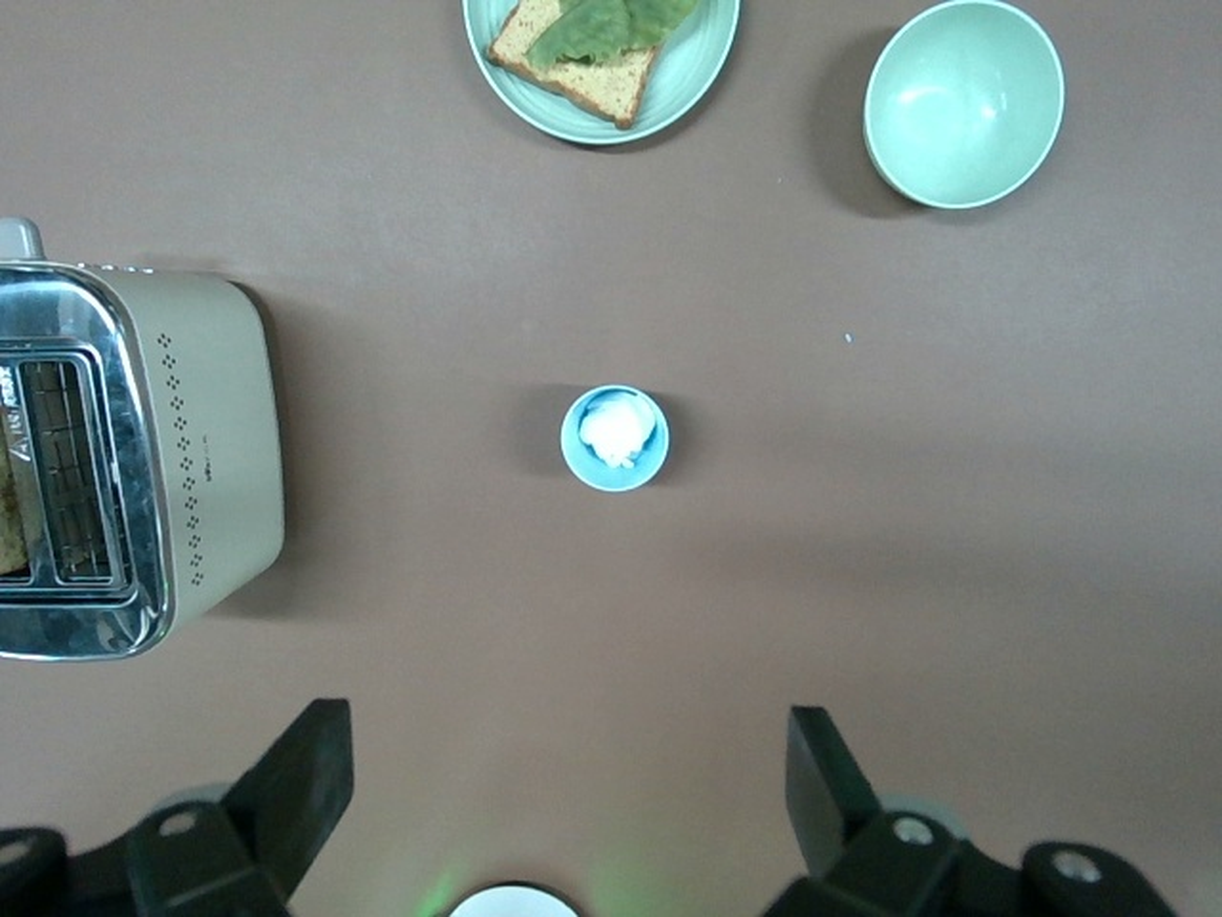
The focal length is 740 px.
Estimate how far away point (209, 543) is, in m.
0.510
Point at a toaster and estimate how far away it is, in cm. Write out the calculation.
Location: (142, 491)
Opposite edges: (142, 268), (142, 652)
Apparent span = 652 − 268 = 384 px
Actual span ≈ 25.2 cm
Depth = focal length × actual span / apparent span = 740 × 25.2 / 384 = 48.6 cm
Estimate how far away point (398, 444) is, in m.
0.621
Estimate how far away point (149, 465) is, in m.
0.449
